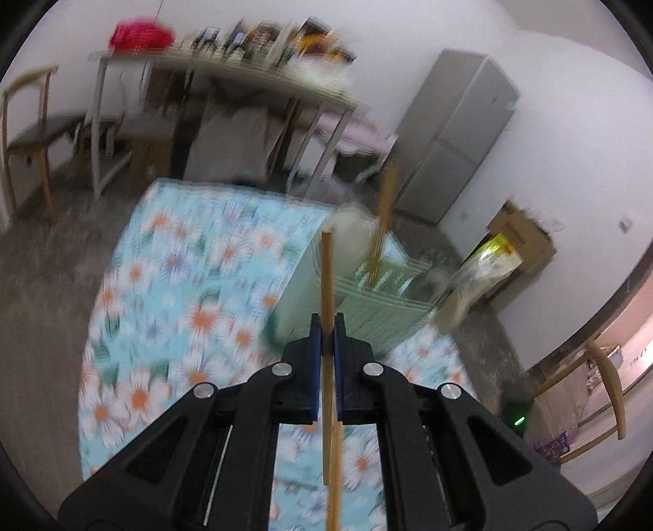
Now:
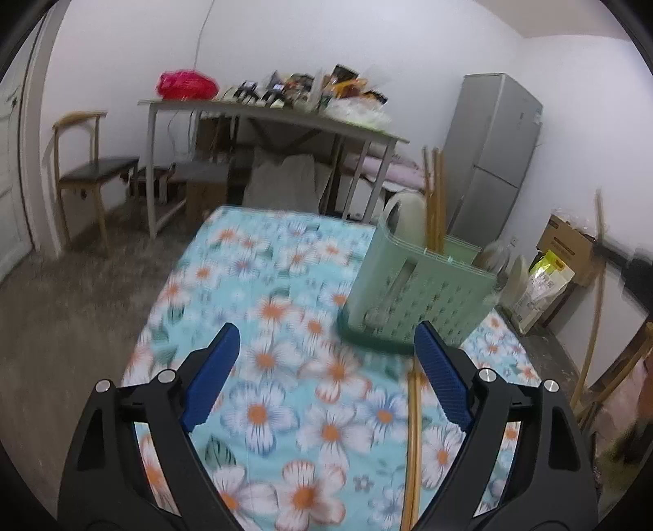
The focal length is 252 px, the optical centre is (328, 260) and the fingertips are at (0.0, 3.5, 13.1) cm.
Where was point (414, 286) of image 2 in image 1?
[343, 312]
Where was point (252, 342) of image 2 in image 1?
[184, 358]
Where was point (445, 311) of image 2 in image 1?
[376, 329]
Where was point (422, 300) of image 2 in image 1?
[353, 321]
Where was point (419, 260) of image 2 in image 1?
[349, 294]
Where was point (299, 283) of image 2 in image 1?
[229, 284]
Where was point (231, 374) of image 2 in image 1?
[167, 397]
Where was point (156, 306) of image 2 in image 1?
[94, 315]
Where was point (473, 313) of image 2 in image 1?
[405, 331]
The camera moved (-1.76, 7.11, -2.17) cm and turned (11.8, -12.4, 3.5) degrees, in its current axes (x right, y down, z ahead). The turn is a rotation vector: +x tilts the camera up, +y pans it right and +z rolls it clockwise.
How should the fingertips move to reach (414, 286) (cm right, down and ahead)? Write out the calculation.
Same point in image 1: (343, 312)
Lens distortion: small
Corrected for the turn = (343, 312) rotated by (-11.8, 12.4, -3.5) degrees = (408, 370)
Disparity in y = 370 - 286 = 84 px
Pixels from centre = 370 - 260 = 110 px
Depth = (focal length * move down - pixels from centre * move ahead) / disparity = (252 * 7.11 - 110 * (-2.17)) / 84 = (1791.72 - (-238.7)) / 84 = 2030.42 / 84 = 24.2 cm
Right of the camera: about 8.7 cm
Down from the camera: about 2.7 cm
From the fingertips = (right, down, depth) - fingertips = (8.7, 2.7, 24.2) - (0.0, 3.5, 13.1) = (8.7, -0.8, 11.1) cm
If I closed now, would that point be between the fingertips? no
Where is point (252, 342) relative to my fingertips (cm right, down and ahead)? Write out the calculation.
Same point in image 1: (184, 358)
Lens distortion: too large to triangulate
Depth by eye: about 23.6 cm
Right of the camera: about -7.6 cm
Down from the camera: about 8.3 cm
From the fingertips = (right, down, depth) - fingertips = (-7.6, 8.3, 23.6) - (0.0, 3.5, 13.1) = (-7.6, 4.8, 10.5) cm
If I closed now, would that point be between the fingertips? no
